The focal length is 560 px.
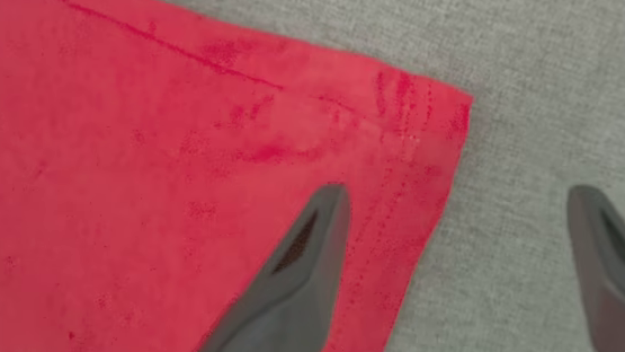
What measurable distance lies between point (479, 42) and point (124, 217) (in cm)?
10.7

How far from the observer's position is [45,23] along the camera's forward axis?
164 millimetres

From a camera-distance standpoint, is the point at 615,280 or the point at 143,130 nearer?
the point at 615,280

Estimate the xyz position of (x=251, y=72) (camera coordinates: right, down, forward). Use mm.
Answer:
(-16, -28, 154)

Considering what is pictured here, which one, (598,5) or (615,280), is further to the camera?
(598,5)

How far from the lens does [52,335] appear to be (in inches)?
6.57

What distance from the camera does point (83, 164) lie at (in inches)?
6.41

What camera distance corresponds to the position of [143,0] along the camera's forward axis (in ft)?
0.521

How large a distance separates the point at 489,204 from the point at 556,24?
0.055 meters

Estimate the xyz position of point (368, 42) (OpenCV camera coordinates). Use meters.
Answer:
(0.015, -0.037, 0.151)

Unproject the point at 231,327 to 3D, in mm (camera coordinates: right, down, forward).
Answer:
(-10, 20, 78)

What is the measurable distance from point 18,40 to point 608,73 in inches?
6.32

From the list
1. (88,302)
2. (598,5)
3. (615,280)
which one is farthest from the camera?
(88,302)

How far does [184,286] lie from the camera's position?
15.9 cm

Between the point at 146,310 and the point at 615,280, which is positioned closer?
the point at 615,280

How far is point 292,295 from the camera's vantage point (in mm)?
82

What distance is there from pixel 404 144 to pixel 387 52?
0.086 ft

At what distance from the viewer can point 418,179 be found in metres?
0.147

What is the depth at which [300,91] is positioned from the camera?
0.151 m

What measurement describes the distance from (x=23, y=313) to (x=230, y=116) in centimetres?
7.7

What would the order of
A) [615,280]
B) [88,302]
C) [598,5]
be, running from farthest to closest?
[88,302] → [598,5] → [615,280]

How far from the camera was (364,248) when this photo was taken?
0.149m
